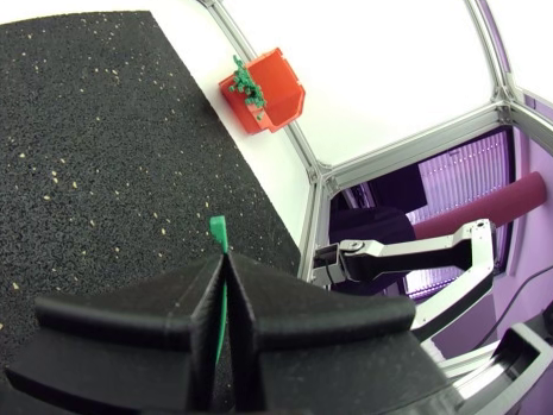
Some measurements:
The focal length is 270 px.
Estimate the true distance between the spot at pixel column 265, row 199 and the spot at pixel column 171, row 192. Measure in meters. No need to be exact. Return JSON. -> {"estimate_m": 0.24}
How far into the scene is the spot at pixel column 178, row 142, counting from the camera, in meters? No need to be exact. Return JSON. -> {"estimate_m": 0.34}
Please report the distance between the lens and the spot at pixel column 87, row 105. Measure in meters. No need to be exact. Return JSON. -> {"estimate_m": 0.22}
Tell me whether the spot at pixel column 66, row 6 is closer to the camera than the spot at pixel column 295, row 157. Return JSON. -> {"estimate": true}
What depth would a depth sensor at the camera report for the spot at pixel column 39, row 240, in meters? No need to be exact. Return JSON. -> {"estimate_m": 0.15}
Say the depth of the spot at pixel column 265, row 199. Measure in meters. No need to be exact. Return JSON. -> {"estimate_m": 0.52}
